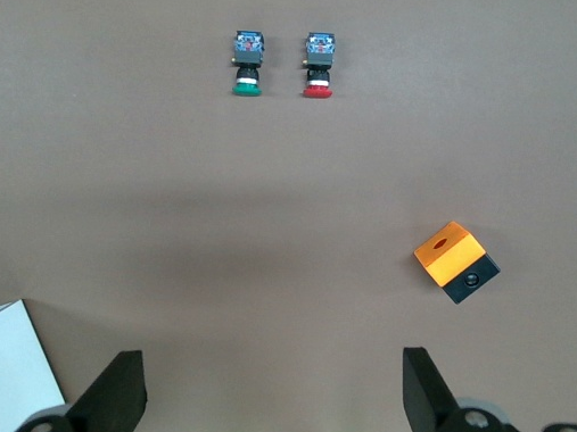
Query: i need the depth for pixel (451,127)
Give it in centimeters. Answer in JSON.
Result: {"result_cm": 58.4}
Query: Can you tell how far pixel (275,333) is from the camera, in centimeters? Answer in JSON.
Result: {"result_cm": 66.6}
Query: depth from camera for pixel (80,76)
Give it in centimeters. Answer in JSON.
Result: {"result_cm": 60.5}
Query: Estimate the camera's range to pixel (167,121). Give it in centimeters. Answer in JSON.
Result: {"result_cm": 61.0}
Query: How distant is pixel (49,168) from pixel (115,362), in centimeters? Answer in JSON.
Result: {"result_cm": 57.3}
Query: I'm trying to figure out how much farther back pixel (49,168) is than pixel (115,362). Any idea, in centimeters? Answer in JSON.
Result: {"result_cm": 48.4}
Query: What's the camera depth reading for pixel (560,209), in centimeters? Answer in JSON.
Result: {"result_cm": 59.6}
